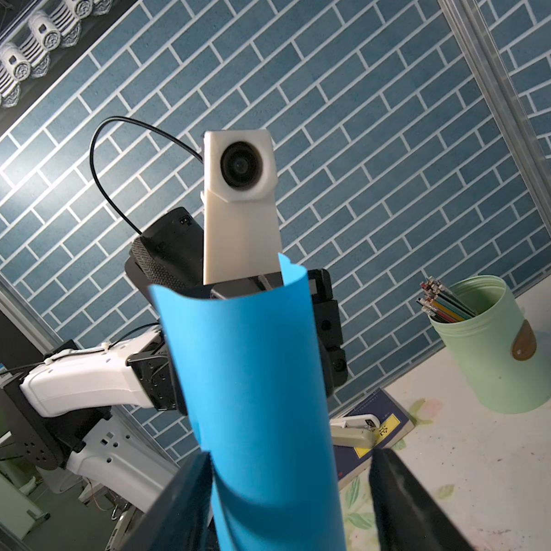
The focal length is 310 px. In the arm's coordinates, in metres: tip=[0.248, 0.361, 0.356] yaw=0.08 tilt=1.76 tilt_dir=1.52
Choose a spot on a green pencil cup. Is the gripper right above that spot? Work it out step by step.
Green pencil cup: at (491, 343)
Spot straight below the gripper: below the image
Error right in the image: about 0.170 m
Error up in the image: about 0.295 m
Image right, in the arm's axes = (cos(yaw), sin(yaw)) = (cos(0.08), sin(0.08)) = (0.997, 0.080)
Image up, in the arm's axes = (-sin(yaw), cos(yaw)) = (-0.080, 0.997)
Move = error right * image right + error up * image up = 0.170 * (0.997, 0.080) + 0.295 * (-0.080, 0.997) = (0.146, 0.308) m
Target = tip + move = (0.248, 0.361) + (0.146, 0.308) = (0.394, 0.669) m
Length of the move = sqrt(0.146^2 + 0.308^2) = 0.341 m
Lined up (within 0.02 m)? 0.341 >= 0.02, so no
